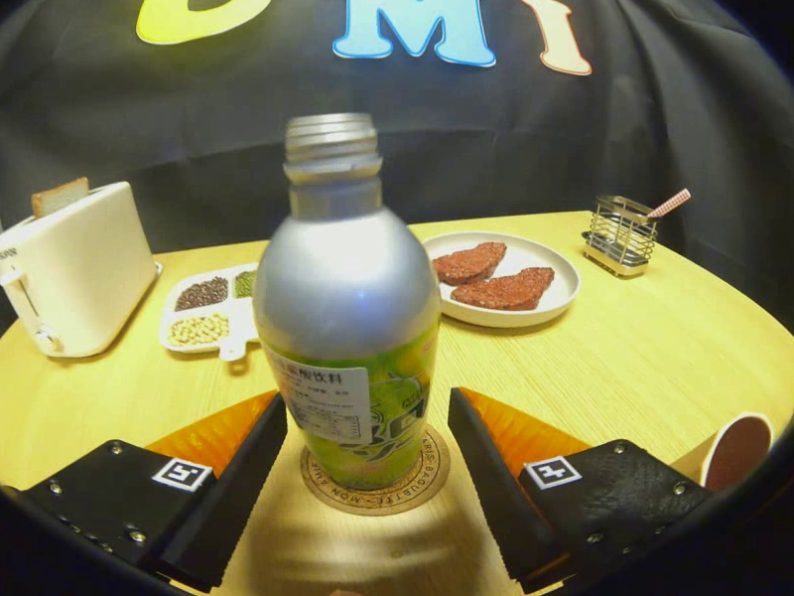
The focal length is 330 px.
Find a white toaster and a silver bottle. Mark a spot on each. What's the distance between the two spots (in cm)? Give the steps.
White toaster: at (103, 274), depth: about 24.3 cm
Silver bottle: at (345, 297), depth: about 7.6 cm
Difference across the image: about 26.1 cm
Depth difference = 24.3 - 7.6 = 16.7 cm
Total distance = sqrt(difference across the image^2 + depth difference^2) = sqrt(26.1^2 + 16.7^2) = 31.0 cm
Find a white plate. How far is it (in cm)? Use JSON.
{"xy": [526, 254], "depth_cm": 37.7}
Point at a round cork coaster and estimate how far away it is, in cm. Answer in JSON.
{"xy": [372, 503], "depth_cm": 11.9}
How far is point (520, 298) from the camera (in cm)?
27.6
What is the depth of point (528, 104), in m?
0.55
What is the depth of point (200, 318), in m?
0.29
